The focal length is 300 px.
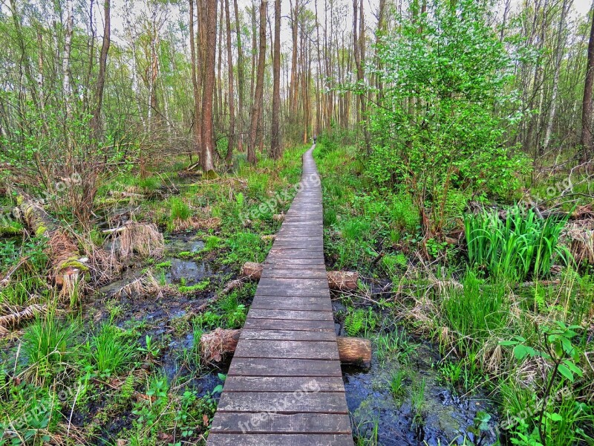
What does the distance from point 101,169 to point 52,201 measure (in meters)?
1.00

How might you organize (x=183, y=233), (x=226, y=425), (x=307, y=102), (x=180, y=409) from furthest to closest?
(x=307, y=102), (x=183, y=233), (x=180, y=409), (x=226, y=425)

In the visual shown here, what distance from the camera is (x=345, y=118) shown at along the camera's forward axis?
2777 cm

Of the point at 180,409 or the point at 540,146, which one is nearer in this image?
the point at 180,409

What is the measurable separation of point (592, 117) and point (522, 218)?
8.65 metres

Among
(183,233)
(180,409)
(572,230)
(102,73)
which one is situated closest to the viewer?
(180,409)

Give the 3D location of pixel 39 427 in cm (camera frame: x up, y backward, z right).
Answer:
(-138, -203, -174)

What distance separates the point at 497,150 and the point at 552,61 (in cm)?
1260

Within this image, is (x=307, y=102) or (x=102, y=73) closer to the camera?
(x=102, y=73)

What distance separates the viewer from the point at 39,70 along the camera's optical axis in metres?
8.37

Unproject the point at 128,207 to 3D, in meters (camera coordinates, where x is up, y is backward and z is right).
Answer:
(0.38, -7.41, -4.15)

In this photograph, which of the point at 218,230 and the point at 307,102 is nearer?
the point at 218,230

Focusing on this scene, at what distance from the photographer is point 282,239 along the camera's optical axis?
5.31 metres

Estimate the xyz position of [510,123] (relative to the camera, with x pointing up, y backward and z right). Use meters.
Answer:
(1.53, -4.63, 3.29)

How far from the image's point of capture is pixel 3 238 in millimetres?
5199

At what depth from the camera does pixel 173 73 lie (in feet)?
74.4

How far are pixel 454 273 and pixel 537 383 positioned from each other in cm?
203

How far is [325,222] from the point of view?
22.2 feet

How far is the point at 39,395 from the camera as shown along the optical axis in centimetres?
235

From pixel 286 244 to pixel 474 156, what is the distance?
3.25m

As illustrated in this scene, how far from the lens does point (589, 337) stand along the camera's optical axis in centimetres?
269

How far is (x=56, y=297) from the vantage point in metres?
3.75

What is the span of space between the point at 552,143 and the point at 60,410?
17.5 m
